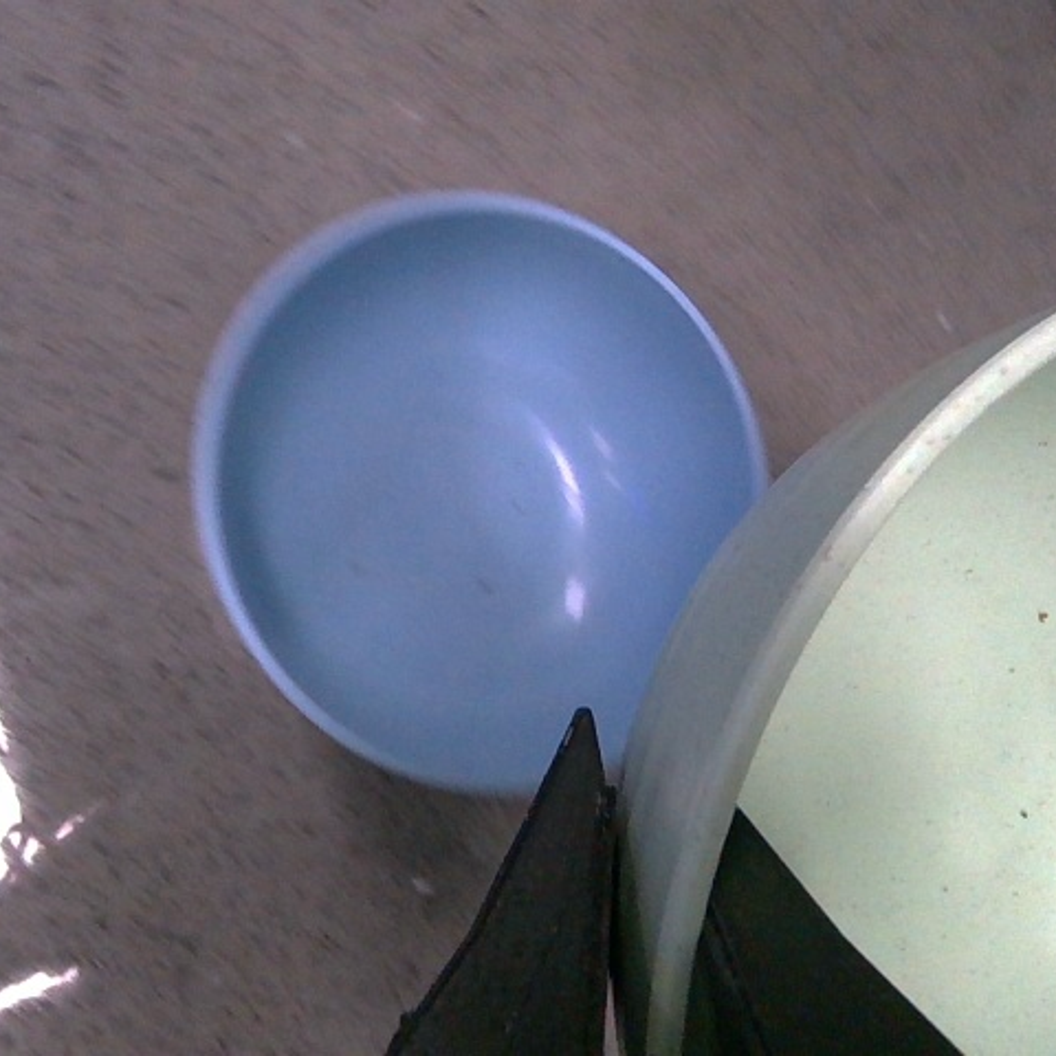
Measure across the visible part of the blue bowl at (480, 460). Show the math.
Real size: about 13.3 cm
Opposite edges: (323, 729), (592, 224)
Size in pixels = sqrt((592 - 323)^2 + (729 - 224)^2) = 572 px
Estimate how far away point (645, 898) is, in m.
0.075
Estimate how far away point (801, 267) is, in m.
0.317
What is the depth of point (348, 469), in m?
0.225
